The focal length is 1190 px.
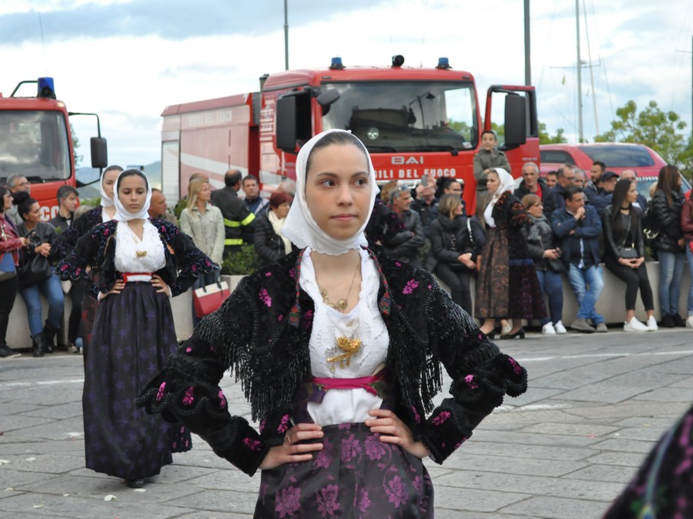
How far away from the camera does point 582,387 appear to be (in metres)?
10.0

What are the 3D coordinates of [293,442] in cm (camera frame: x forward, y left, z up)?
(304, 13, -47)

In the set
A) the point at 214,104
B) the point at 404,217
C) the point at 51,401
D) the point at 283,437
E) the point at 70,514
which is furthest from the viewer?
the point at 214,104

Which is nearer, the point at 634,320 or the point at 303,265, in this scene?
the point at 303,265

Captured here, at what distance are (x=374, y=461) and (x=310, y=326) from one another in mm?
394

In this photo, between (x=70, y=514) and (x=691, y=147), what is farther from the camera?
(x=691, y=147)

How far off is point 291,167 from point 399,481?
14095 mm

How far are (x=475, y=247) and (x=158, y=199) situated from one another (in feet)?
17.0

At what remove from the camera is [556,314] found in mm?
14307

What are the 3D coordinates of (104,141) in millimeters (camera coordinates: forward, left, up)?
(18100, 3705, 1811)

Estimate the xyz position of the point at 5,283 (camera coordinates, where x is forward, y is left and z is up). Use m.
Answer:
(12.81, 3.70, -0.26)

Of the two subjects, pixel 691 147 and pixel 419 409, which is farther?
pixel 691 147

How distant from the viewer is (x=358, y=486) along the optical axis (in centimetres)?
299

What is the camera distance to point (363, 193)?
3.09 metres

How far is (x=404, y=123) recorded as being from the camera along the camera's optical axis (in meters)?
16.7

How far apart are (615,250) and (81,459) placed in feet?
28.5

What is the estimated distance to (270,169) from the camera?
59.1 feet

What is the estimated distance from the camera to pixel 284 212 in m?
13.6

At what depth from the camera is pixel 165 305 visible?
7379 mm

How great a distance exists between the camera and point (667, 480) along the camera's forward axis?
104cm

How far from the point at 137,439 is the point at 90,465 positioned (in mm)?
319

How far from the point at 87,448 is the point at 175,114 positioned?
17.2m

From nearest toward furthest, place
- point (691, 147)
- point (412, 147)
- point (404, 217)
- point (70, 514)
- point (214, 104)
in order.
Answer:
point (70, 514), point (404, 217), point (412, 147), point (214, 104), point (691, 147)
